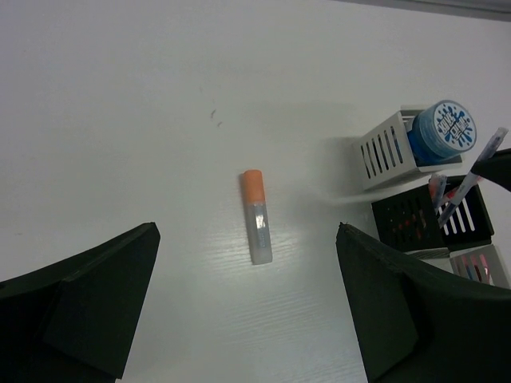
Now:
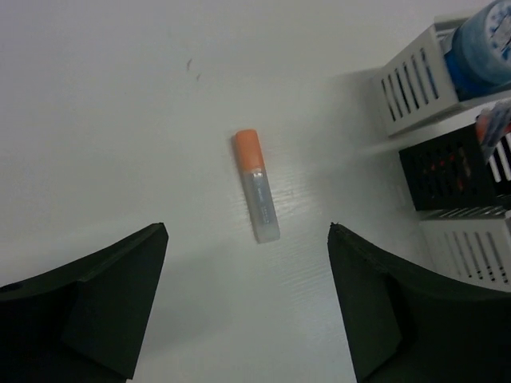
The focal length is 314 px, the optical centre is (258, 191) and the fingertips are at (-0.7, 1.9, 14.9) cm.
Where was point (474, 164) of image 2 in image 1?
[428, 218]
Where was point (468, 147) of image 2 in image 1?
[423, 203]
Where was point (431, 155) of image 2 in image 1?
[396, 208]
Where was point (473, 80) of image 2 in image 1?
[426, 152]
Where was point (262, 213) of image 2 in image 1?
[259, 238]
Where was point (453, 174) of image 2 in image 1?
[413, 225]
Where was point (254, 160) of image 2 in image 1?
[257, 195]
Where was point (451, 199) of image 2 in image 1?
[411, 244]
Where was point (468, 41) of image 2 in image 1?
[423, 125]
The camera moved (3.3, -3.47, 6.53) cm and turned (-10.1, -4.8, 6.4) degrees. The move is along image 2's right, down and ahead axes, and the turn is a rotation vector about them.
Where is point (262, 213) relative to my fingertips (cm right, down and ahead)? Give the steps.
In image 1: (259, 238)
Lens distortion: small
With the camera's turn undone = (259, 238) rotated by (10.1, 4.8, -6.4) degrees = (287, 181)
Parallax in y = 181 - 213 = -32 px
Pixels from centre = 181 - 191 = -10 px
Depth = (focal length · move down - pixels from centre · move ahead) / parallax = (314 · (-3.47) - (-10) · 6.53) / (-32) = (-1089.58 - (-65.3)) / (-32) = -1024.28 / (-32) = 32.0 cm
Right of the camera = (x - centre x) · depth / focal length = (262 - 258) · 32.0 / 314 = 0.4 cm
Down from the camera = (y - centre y) · depth / focal length = (213 - 191) · 32.0 / 314 = 2.2 cm
From the fingertips = (right, down, depth) - fingertips = (0.4, 2.2, 32.0) - (-0.7, 1.9, 14.9) = (1.1, 0.3, 17.1) cm
Between the fingers? no
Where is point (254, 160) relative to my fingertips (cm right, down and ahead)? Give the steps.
In image 1: (257, 195)
Lens distortion: small
With the camera's turn undone = (257, 195) rotated by (10.1, 4.8, -6.4) degrees = (281, 138)
Parallax in x = 281 - 254 = 27 px
Pixels from centre = 281 - 258 = 23 px
Depth = (focal length · move right - pixels from centre · move ahead) / parallax = (314 · 3.3 - 23 · 6.53) / 27 = (1036.2 - 150.19) / 27 = 886.01 / 27 = 32.8 cm
Right of the camera = (x - centre x) · depth / focal length = (254 - 258) · 32.8 / 314 = -0.4 cm
Down from the camera = (y - centre y) · depth / focal length = (160 - 191) · 32.8 / 314 = -3.2 cm
From the fingertips = (right, down, depth) - fingertips = (-0.4, -3.2, 32.8) - (-0.7, 1.9, 14.9) = (0.3, -5.1, 17.9) cm
Between the fingers? no
